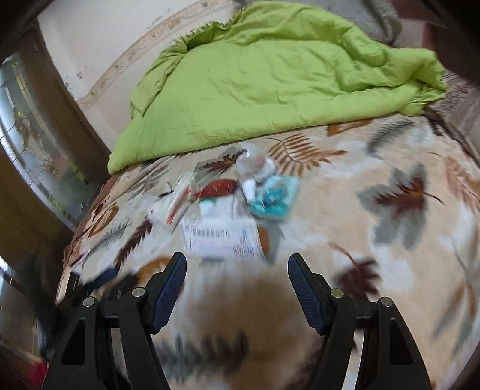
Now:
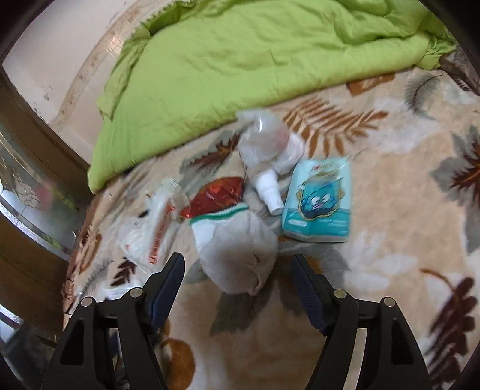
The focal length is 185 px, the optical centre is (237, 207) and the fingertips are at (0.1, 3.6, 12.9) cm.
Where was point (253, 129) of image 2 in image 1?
[244, 154]
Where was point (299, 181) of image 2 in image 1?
[266, 187]
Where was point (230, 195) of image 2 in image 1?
[227, 189]
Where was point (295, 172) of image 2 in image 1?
[266, 181]
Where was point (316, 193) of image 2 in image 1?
[273, 194]
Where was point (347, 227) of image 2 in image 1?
[286, 214]
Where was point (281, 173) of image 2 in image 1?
[259, 182]
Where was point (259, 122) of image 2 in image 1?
[247, 151]
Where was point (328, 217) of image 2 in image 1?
[276, 207]
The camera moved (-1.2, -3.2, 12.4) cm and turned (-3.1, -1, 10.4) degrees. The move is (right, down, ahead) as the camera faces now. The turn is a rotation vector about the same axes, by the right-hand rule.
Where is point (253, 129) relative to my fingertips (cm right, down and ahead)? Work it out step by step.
In image 1: (244, 154)
Lens distortion: small
With the camera's turn undone = (244, 154) rotated by (3.1, 1, -10.4) degrees = (237, 142)
Shift in x = 237 - 253 = -16 px
Pixels from centre = 237 - 237 = 0 px
Depth = (focal length · move right - pixels from centre · move ahead) / shift = (185 · (-1.2) - 0 · 12.4) / (-16) = (-222 - 0) / (-16) = -222 / (-16) = 13.9 cm
Right of the camera ≈ 1.3 cm
Down from the camera ≈ -6.3 cm
Offset = (right, down, depth) - fingertips = (1.3, -6.3, 13.9) - (0.1, 3.6, 12.9) = (1.2, -9.9, 1.0) cm
Between the fingers? no
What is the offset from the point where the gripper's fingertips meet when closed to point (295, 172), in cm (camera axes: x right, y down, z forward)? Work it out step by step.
In image 1: (266, 181)
Lens distortion: small
With the camera's turn undone = (266, 181) rotated by (3.1, 1, -10.4) degrees = (263, 165)
Shift in x = 263 - 295 = -32 px
Pixels from centre = 263 - 237 = 26 px
Depth = (focal length · move right - pixels from centre · move ahead) / shift = (185 · (-1.2) - 26 · 12.4) / (-32) = (-222 - 322.4) / (-32) = -544.4 / (-32) = 17.0 cm
Right of the camera ≈ 5.6 cm
Down from the camera ≈ -3.4 cm
Offset = (right, down, depth) - fingertips = (5.6, -3.4, 17.0) - (0.1, 3.6, 12.9) = (5.5, -7.0, 4.1) cm
Between the fingers? no
